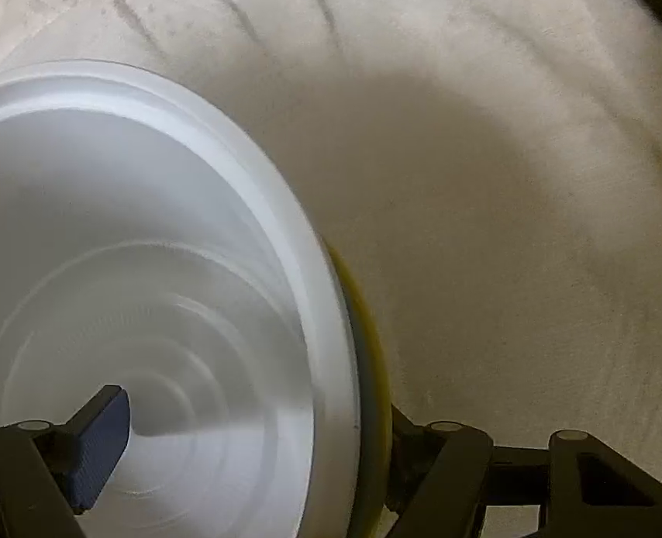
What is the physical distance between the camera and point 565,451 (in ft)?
0.281

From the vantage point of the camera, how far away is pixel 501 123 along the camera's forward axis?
0.195 metres

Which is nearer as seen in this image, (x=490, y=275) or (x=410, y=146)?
(x=490, y=275)

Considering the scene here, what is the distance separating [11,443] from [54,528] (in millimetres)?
30

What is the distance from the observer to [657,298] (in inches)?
6.14

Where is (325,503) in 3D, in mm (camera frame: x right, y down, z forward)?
(0, 30, 70)

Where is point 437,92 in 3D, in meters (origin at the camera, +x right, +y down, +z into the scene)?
(0.041, -0.065, 0.209)

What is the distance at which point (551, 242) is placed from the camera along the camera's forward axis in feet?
0.577

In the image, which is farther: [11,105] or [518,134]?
[518,134]

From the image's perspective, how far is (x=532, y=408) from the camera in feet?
0.544

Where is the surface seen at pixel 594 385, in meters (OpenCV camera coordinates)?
(0.079, 0.034, 0.159)

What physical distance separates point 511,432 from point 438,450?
84 millimetres

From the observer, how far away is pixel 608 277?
165 mm

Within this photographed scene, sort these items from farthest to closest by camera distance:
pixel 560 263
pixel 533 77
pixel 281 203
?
1. pixel 533 77
2. pixel 560 263
3. pixel 281 203

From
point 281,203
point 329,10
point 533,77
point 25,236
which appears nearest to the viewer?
point 281,203

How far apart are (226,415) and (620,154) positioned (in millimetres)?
144

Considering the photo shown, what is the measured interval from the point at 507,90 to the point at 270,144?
0.096 metres

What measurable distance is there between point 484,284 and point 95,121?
125 millimetres

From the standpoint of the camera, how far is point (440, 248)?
19.1 cm

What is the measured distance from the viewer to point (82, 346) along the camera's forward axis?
0.145 metres

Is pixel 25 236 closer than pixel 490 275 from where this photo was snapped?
Yes

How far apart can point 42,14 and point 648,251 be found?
376 millimetres

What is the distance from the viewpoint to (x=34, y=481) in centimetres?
7.1
